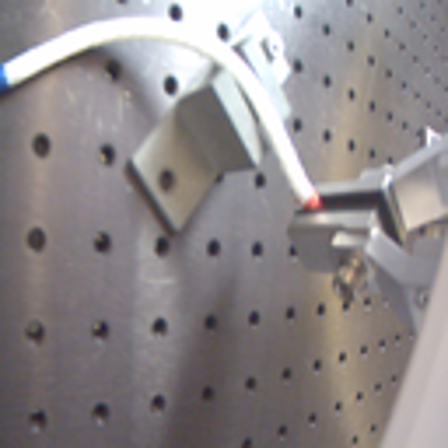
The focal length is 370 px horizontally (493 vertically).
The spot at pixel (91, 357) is 0mm above the tabletop.
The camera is 132mm above the tabletop.
